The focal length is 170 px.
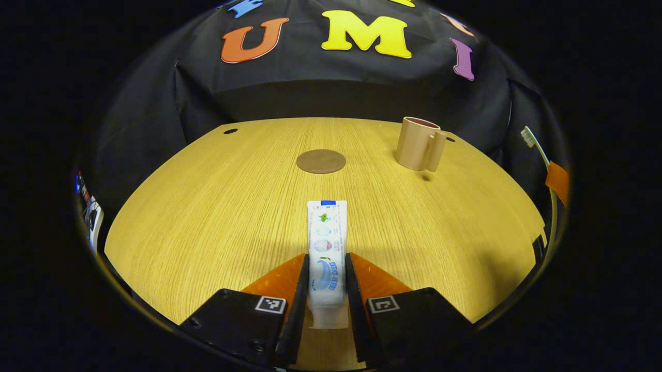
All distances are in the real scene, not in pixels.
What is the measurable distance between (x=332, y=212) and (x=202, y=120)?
2.440ft

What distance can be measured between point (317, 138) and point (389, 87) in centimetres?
38.8

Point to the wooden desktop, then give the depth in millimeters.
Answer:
(217, 206), 193 millimeters

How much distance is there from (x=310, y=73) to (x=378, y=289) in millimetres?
651

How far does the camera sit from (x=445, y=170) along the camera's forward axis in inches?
11.64

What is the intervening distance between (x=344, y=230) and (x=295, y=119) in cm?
54.9

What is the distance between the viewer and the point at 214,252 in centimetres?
13.8

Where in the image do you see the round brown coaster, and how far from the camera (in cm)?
(320,161), 29.5 cm

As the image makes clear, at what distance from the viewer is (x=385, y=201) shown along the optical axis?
0.711ft

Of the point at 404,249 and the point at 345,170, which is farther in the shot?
the point at 345,170

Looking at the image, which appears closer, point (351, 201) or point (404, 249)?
point (404, 249)

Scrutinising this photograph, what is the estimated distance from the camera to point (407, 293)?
65mm

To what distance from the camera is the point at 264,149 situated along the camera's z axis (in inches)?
13.36

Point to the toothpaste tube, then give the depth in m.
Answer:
(327, 248), 0.126 m

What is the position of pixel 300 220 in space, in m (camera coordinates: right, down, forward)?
(-0.033, 0.041, 0.185)

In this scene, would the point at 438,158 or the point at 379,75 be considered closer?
the point at 438,158

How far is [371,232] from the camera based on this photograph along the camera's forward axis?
176mm

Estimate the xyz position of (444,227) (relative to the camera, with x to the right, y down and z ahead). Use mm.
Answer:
(155, 58, 177)

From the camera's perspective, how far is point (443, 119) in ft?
1.720

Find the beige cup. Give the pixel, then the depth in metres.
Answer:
[418, 150], 0.256 metres

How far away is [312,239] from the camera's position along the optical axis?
0.428 feet
